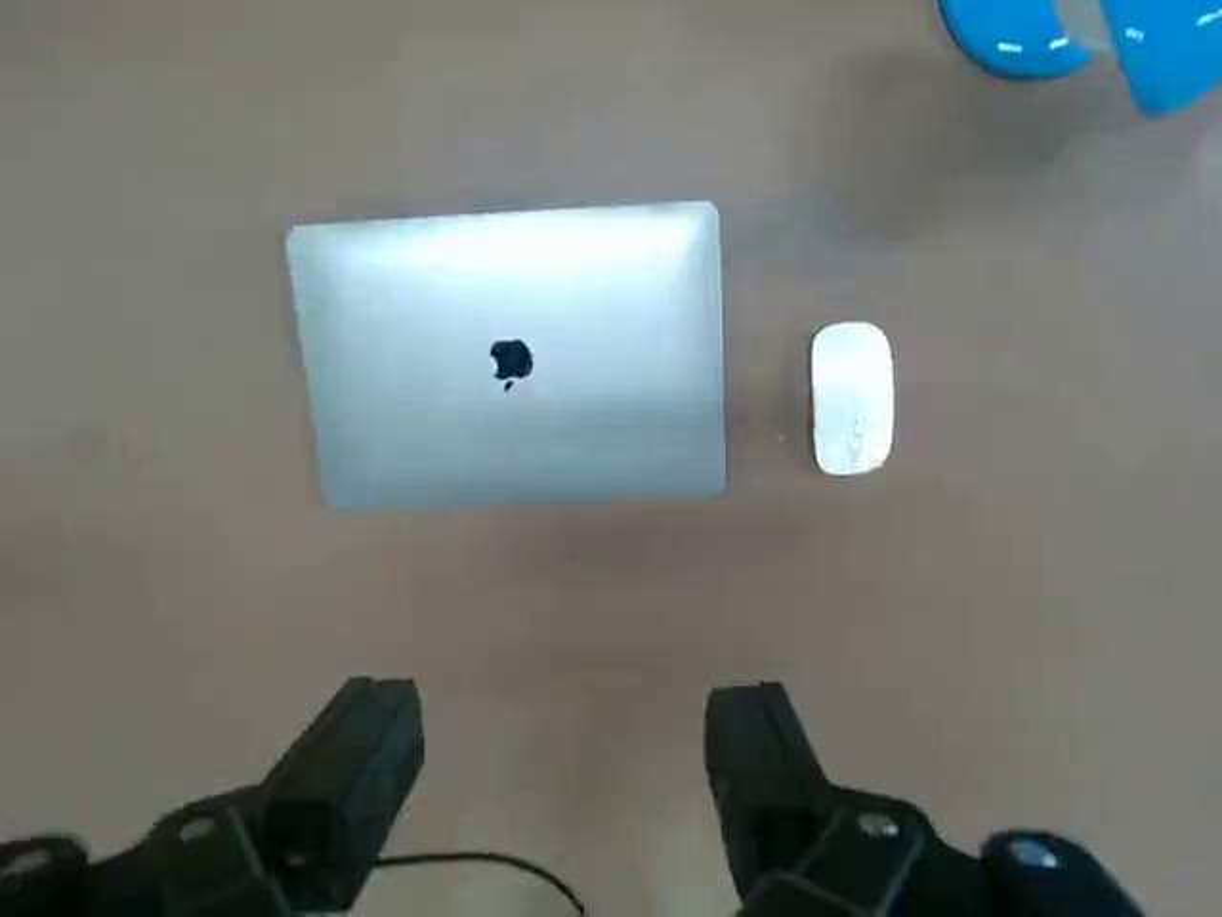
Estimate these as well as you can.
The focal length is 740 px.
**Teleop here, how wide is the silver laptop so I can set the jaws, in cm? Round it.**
21 centimetres.

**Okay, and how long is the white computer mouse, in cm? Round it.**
11 centimetres.

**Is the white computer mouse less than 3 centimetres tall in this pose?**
Yes.

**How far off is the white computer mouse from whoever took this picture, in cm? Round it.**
53 centimetres.

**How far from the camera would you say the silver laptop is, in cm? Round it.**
54 centimetres.

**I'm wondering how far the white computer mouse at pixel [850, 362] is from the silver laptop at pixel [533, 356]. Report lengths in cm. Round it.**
23 centimetres.

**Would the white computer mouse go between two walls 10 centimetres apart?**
Yes.

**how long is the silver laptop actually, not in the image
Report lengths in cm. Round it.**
31 centimetres.

